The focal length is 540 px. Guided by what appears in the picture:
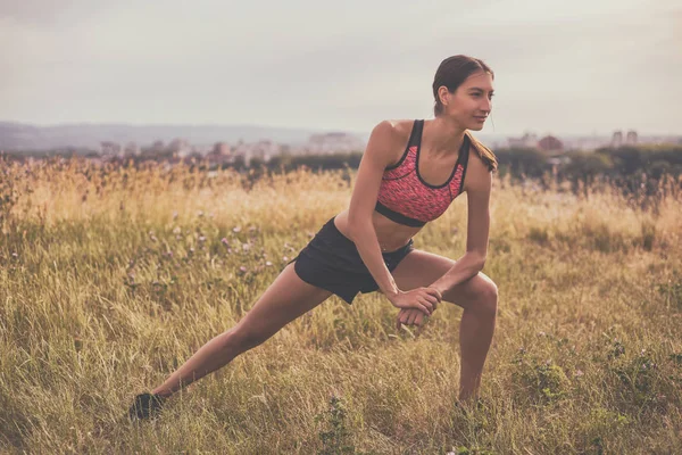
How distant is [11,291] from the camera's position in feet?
12.9

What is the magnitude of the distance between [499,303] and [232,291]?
2.23 metres

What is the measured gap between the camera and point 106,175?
6965 millimetres

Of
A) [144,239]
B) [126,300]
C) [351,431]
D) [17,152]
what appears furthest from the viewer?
[17,152]

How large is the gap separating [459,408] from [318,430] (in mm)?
714

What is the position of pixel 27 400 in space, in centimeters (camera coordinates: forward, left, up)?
(280, 161, -89)

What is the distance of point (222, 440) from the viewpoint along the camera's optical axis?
2512mm

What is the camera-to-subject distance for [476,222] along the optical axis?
2.69 m

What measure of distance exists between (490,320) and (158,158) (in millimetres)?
7240

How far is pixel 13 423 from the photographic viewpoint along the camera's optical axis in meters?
2.76

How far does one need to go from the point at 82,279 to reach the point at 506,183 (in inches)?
313

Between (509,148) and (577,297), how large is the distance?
108 feet

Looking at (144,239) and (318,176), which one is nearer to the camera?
(144,239)

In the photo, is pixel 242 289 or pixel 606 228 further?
pixel 606 228

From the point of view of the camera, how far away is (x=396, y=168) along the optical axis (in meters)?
2.52

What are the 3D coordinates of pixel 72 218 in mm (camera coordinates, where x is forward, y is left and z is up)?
(5832, 2878, 91)

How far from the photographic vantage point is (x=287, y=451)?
2.50 m

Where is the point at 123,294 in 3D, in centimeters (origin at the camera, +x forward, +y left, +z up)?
(412, 165, -50)

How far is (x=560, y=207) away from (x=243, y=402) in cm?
684

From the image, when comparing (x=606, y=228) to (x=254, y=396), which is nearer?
(x=254, y=396)

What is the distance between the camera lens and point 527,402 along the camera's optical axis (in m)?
2.92

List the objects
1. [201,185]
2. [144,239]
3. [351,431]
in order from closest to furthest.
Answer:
[351,431] < [144,239] < [201,185]

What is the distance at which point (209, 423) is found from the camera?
2.70 metres
